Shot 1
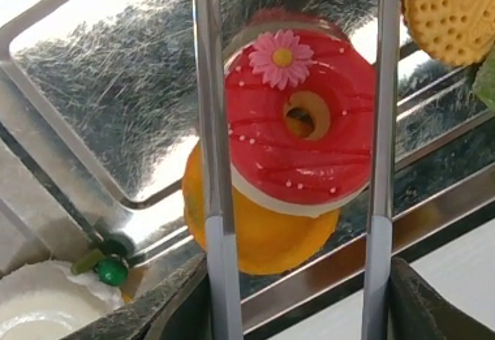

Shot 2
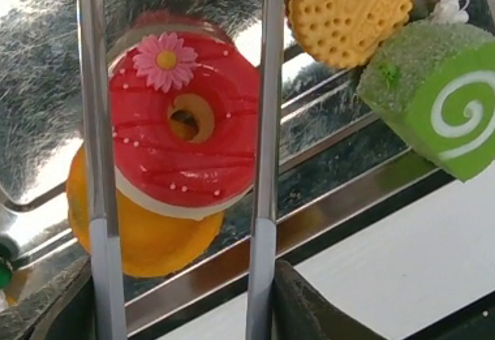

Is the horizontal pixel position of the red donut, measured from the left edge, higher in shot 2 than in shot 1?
no
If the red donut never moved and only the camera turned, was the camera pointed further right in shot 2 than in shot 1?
yes
